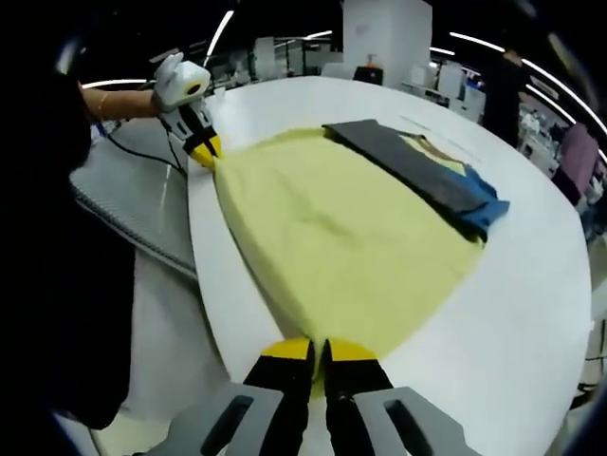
From the lens, point x=321, y=121 is about 0.414m away.
In this image, the depth of point x=435, y=99 is roughly 1.744m.
Measured from the camera, point x=385, y=232 is 0.188m away.
In camera coordinates, point x=274, y=120 has a depth of 0.439m.
